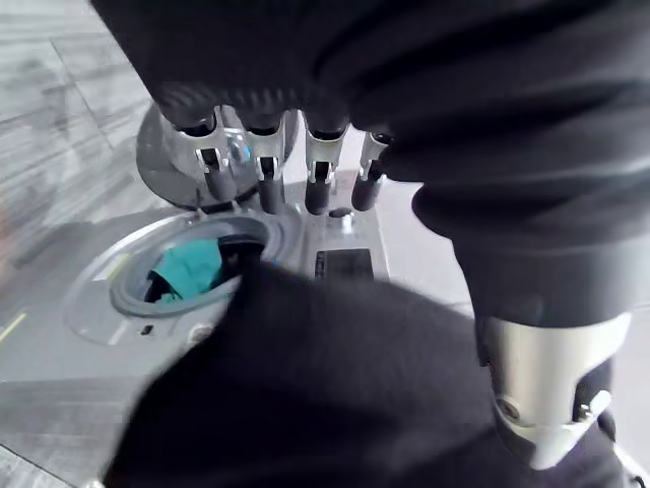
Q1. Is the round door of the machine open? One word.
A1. Yes

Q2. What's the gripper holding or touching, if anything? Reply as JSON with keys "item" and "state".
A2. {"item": "black fabric", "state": "held or touching, hanging below the fingers"}

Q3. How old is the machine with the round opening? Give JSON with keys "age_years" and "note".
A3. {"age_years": null, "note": "can't tell the machine's age from the photo"}

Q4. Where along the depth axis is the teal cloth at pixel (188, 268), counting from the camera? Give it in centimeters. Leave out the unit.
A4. 64.4

